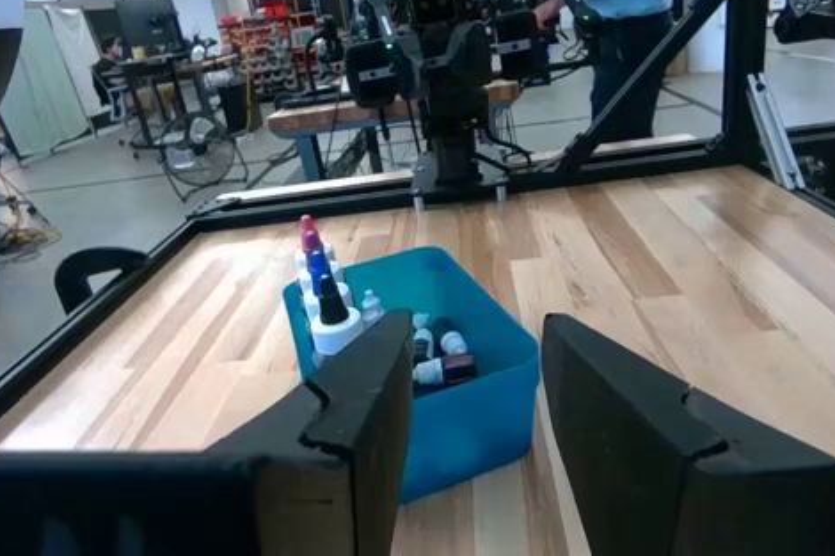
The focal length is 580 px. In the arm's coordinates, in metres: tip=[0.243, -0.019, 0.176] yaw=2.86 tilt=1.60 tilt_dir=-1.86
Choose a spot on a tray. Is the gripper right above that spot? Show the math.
Tray: pixel (484, 397)
Spot straight below the gripper: below the image
Gap right in the image ≈ -0.002 m
Gap up in the image ≈ 0.163 m
Image right, in the arm's axes = (cos(yaw), sin(yaw)) = (cos(2.86), sin(2.86)) = (-0.961, 0.278)
Image up, in the arm's axes = (-sin(yaw), cos(yaw)) = (-0.278, -0.961)
Move = gap right × image right + gap up × image up = -0.002 × (-0.961, 0.278) + 0.163 × (-0.278, -0.961) = (-0.043, -0.157) m
Goal = tip + move = (0.243, -0.019) + (-0.043, -0.157) = (0.200, -0.176) m
Length of the move = √((-0.043)² + (-0.157)²) = 0.163 m
Lined up (within 0.02 m)? 0.163 ≥ 0.02, so no
